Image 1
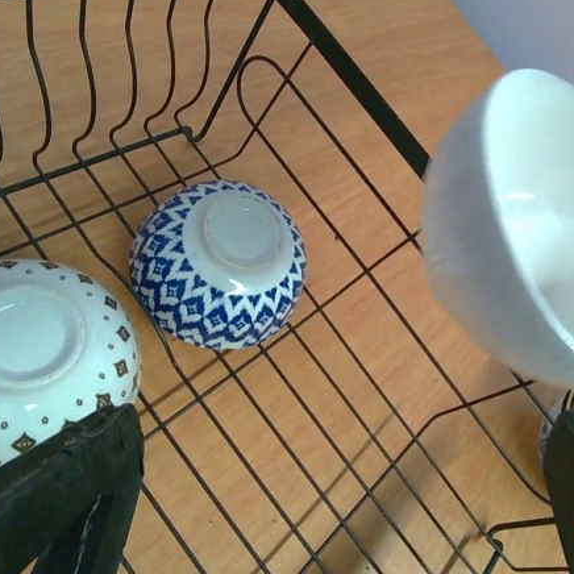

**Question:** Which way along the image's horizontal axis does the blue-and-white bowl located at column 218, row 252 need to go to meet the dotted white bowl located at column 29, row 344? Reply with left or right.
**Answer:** Left

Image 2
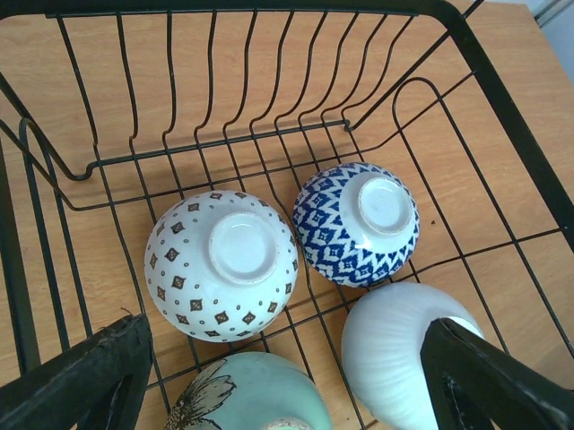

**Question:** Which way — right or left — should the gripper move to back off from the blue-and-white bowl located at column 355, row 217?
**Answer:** Left

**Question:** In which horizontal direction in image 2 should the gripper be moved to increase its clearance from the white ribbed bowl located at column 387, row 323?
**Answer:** Left

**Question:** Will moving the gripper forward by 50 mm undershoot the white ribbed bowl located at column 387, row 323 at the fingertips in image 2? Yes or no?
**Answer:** Yes

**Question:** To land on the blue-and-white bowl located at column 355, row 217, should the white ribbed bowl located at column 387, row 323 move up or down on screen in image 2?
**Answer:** Up

